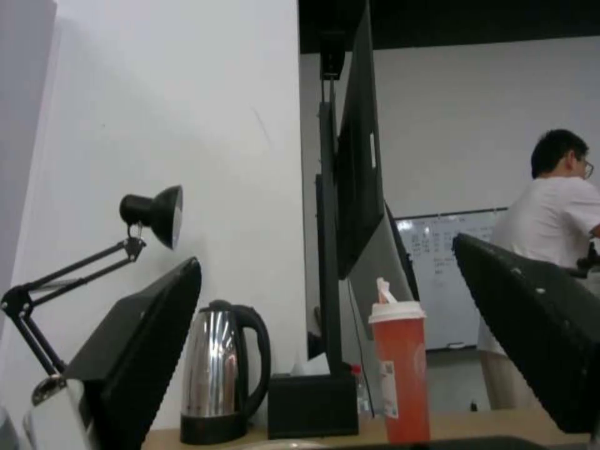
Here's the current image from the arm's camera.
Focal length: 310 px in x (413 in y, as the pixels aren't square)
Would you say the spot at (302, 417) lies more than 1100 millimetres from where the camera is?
No.
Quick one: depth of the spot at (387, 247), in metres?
1.713 metres.
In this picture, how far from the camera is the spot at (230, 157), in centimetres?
93.3 centimetres.
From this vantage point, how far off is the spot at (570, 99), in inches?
121.8 inches.
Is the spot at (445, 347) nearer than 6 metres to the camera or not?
Yes.
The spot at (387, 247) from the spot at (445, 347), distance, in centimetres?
135.6 centimetres.
